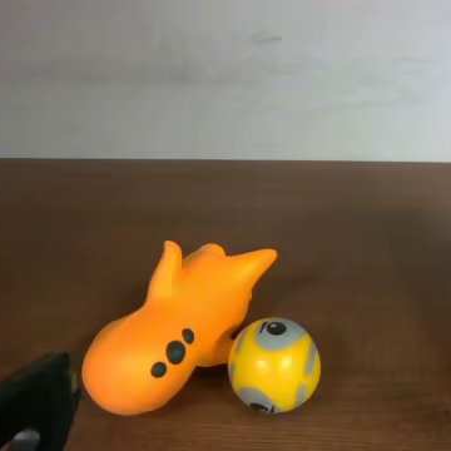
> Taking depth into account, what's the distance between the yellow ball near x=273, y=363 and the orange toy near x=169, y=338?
6.6 cm
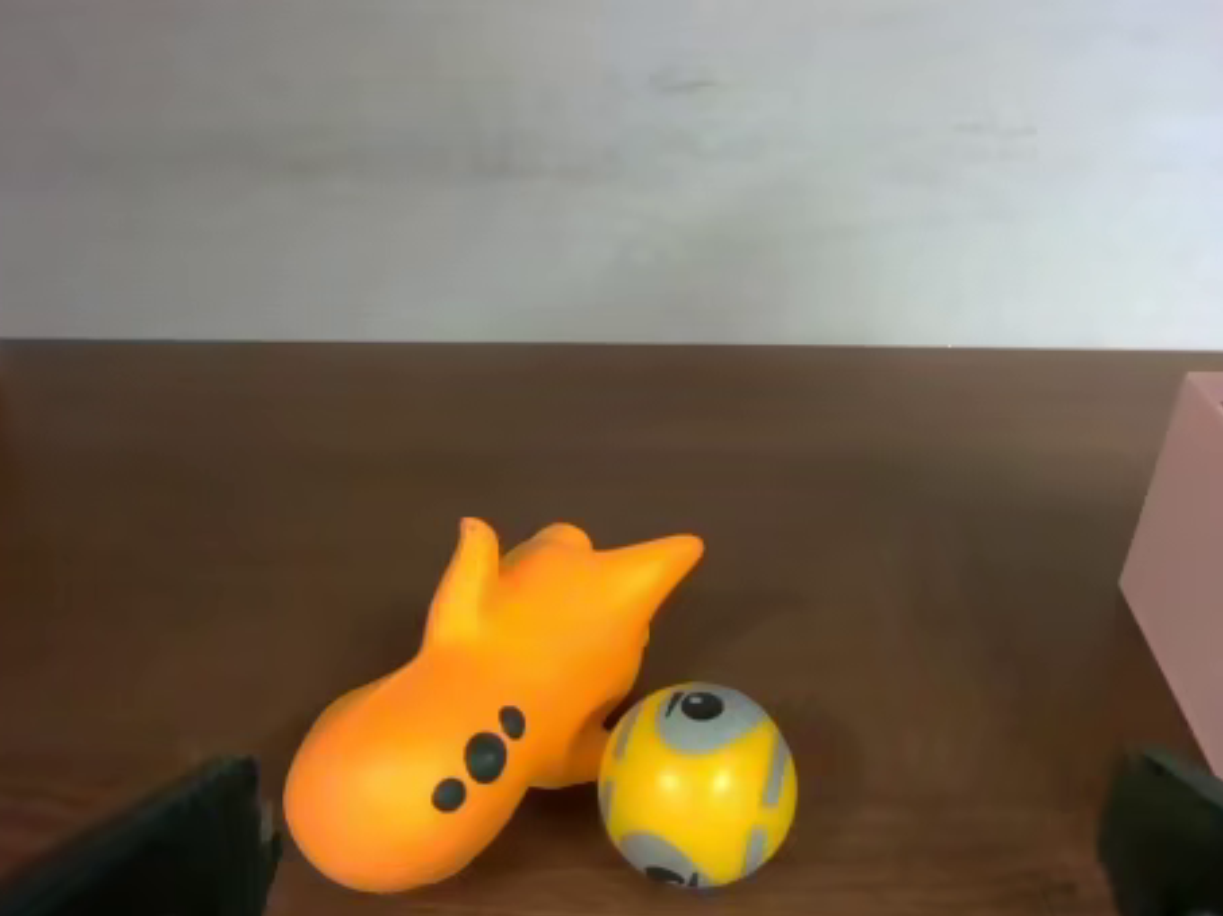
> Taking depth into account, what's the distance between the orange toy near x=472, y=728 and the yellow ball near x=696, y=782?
6.6 cm
